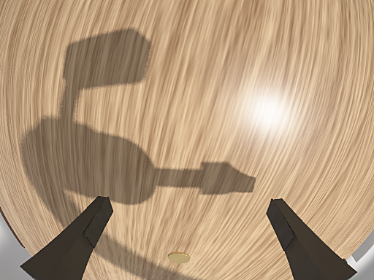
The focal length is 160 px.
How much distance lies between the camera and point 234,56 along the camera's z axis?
0.087m

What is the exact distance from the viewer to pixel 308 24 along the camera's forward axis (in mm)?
73

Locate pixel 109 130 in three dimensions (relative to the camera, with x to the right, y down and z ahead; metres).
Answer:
(-0.054, -0.006, 0.106)

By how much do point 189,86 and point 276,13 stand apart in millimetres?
82

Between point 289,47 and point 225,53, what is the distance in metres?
0.047

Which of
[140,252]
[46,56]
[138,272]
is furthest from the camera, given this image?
[138,272]

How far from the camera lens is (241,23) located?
80 millimetres

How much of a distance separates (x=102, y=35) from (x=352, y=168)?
0.845 ft

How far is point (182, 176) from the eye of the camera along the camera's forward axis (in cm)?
11.5

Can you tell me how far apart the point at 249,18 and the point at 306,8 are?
0.176ft

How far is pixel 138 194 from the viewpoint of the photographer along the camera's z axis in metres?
0.122

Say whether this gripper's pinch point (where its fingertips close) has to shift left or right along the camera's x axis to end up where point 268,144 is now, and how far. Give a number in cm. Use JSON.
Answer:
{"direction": "right", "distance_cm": 5.5}

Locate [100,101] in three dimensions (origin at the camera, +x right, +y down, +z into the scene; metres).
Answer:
(-0.060, -0.027, 0.099)

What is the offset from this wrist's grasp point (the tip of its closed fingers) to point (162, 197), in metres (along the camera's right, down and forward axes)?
(-0.021, 0.002, 0.027)

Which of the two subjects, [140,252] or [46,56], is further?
[140,252]

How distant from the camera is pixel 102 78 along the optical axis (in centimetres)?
9.4

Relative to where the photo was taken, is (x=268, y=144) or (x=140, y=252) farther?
(x=140, y=252)

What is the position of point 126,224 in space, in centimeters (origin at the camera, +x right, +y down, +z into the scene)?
(-5.9, 8.2, 13.6)

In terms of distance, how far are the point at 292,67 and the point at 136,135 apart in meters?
0.117

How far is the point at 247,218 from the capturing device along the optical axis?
12.7 centimetres

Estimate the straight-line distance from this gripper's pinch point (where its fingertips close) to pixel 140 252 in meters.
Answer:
0.118

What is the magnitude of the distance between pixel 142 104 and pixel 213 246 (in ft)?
0.495

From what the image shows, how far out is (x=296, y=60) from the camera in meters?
0.084

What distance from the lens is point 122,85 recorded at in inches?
3.76

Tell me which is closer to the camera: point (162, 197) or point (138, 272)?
point (162, 197)

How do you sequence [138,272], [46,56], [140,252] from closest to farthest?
[46,56], [140,252], [138,272]

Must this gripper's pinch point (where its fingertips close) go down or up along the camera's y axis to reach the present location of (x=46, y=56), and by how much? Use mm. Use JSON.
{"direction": "up", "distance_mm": 115}
